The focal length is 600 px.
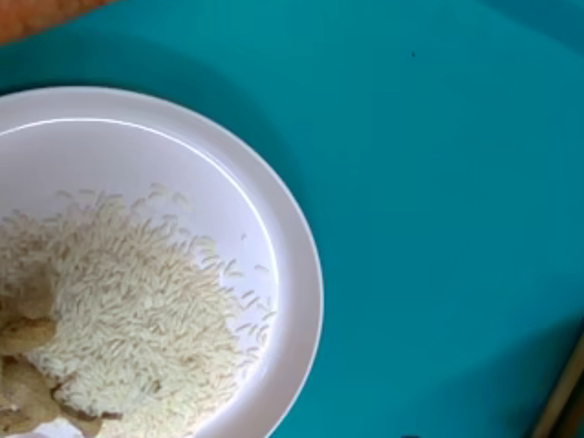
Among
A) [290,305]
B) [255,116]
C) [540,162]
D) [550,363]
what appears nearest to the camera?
[255,116]

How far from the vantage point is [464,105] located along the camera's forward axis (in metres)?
0.26

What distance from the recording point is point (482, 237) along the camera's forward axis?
28.3 cm

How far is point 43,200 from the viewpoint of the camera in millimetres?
208

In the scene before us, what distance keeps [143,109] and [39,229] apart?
60 mm

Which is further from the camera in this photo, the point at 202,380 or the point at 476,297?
the point at 476,297

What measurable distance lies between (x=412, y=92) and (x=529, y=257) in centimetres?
10.4

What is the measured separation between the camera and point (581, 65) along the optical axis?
0.27 metres

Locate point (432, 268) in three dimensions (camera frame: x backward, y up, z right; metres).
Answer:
(-0.280, -0.023, 0.062)

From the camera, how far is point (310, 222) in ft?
0.83

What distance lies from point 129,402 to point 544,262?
202mm

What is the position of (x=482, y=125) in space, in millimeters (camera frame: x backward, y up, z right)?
(-263, 38, 77)

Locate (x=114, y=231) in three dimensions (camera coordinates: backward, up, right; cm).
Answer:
(-21.9, -0.5, -6.8)

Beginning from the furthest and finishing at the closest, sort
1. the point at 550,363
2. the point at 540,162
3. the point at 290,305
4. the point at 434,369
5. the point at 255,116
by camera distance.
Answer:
the point at 550,363 → the point at 434,369 → the point at 540,162 → the point at 290,305 → the point at 255,116

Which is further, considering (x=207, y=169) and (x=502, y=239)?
(x=502, y=239)

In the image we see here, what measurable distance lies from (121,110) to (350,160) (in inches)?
3.73

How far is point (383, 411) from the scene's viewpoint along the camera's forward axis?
0.30 metres

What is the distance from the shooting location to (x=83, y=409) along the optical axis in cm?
22.5

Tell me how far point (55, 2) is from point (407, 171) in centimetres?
15.3

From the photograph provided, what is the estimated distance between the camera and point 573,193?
29.0 centimetres

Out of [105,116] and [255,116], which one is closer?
[105,116]

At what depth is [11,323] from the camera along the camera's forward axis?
8.03 inches

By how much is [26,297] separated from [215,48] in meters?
0.12
